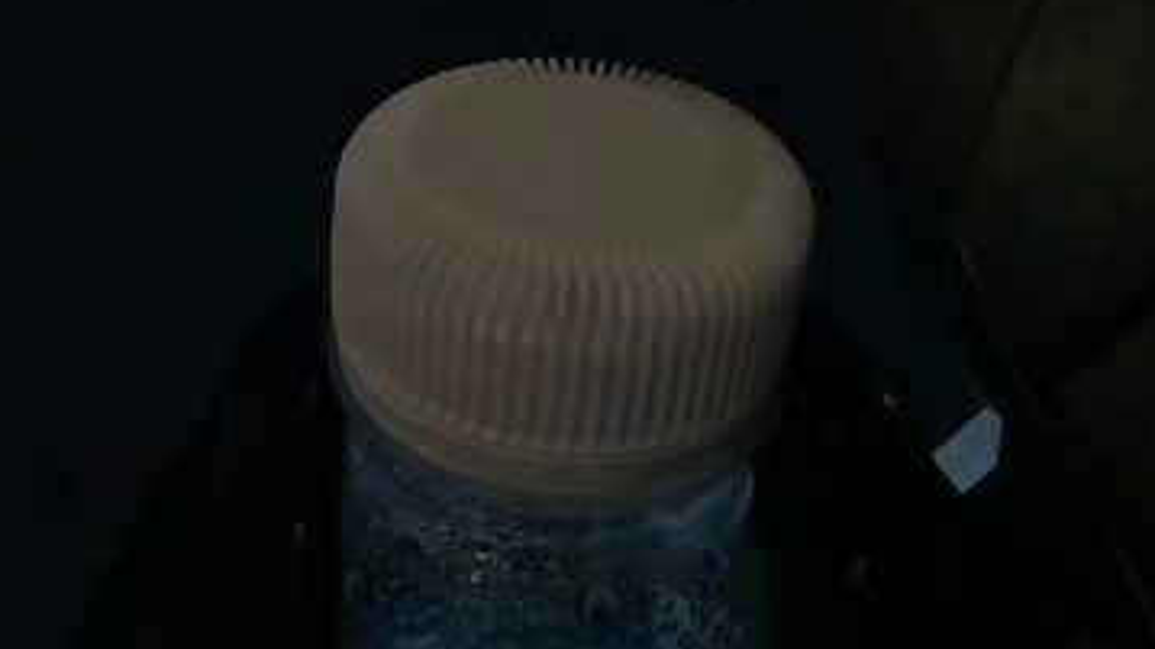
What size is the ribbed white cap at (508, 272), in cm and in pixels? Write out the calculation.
Physical size ≈ 2.6 cm
Edge pixels: (334, 252), (796, 307)
Apparent size = √((796 − 334)² + (307 − 252)²) = 465 px
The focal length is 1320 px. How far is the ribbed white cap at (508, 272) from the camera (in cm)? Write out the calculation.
Distance = focal length × physical size / apparent size = 1320 × 2.6 / 465 = 7.4 cm
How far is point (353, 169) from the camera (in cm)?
7.7
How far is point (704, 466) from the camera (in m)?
0.073
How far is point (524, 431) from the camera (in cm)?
7.1
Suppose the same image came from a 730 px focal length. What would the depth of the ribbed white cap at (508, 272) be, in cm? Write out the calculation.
Distance = focal length × physical size / apparent size = 730 × 2.6 / 465 = 4.1 cm
